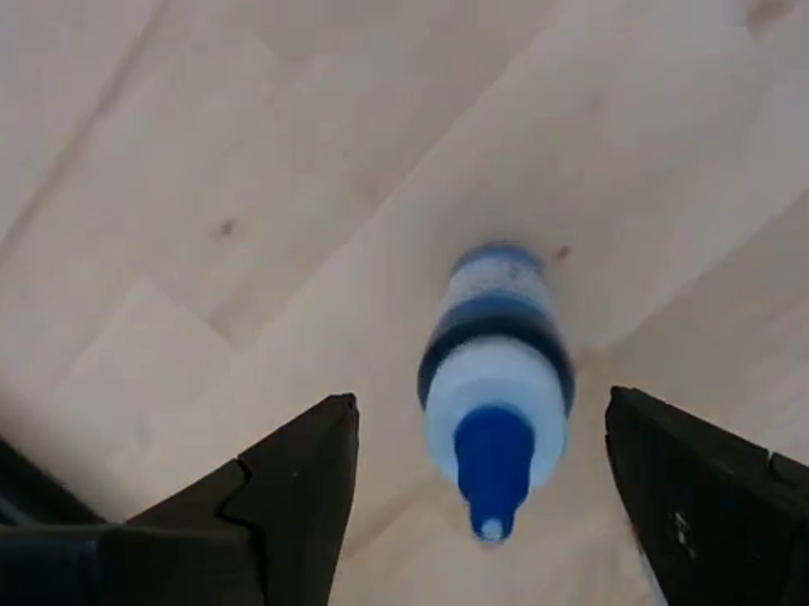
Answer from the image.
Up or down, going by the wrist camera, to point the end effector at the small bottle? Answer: Up
